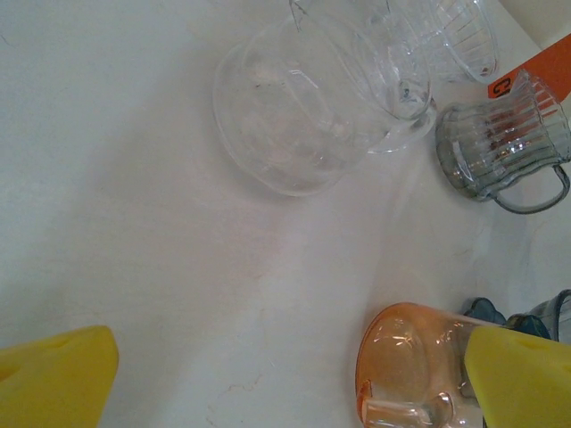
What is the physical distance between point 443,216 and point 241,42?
0.246 m

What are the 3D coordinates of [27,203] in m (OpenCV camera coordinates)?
(-0.112, -0.004, 0.150)

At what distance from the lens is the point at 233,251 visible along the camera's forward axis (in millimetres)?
204

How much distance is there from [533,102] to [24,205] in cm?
37.1

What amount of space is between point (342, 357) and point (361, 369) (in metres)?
0.016

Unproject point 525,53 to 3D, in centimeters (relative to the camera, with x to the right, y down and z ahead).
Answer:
(43.2, -28.9, 62.4)

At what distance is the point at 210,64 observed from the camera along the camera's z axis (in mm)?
221

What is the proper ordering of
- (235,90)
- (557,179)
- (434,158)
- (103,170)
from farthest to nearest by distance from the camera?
1. (557,179)
2. (434,158)
3. (235,90)
4. (103,170)

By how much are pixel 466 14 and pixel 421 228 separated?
19.0cm

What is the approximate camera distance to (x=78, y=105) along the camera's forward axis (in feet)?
0.560

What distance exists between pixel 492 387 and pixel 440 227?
0.903 ft

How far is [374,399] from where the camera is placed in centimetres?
17.9

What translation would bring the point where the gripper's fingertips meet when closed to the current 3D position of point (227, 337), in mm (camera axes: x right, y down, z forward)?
(-33, 33, 97)

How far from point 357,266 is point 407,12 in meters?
0.257

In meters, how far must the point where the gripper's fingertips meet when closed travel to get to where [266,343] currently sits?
0.118

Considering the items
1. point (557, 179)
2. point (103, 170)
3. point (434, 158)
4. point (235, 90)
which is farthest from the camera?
point (557, 179)

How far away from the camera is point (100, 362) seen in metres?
0.088

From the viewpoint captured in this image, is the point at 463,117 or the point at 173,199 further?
the point at 463,117

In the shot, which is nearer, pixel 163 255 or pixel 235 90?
pixel 163 255

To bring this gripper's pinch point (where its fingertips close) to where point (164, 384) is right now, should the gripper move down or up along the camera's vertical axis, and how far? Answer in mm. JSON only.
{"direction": "down", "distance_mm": 47}

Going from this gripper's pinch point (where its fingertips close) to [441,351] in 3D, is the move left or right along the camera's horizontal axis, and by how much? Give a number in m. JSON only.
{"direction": "right", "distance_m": 0.090}

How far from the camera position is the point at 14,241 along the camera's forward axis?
14.5 centimetres

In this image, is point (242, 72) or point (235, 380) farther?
point (242, 72)

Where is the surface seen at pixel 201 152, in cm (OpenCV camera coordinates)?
(-4.9, -3.5, 20.5)

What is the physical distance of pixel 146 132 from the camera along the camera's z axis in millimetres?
188

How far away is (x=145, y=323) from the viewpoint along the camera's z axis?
0.551ft

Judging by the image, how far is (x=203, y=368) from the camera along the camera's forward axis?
17.9cm
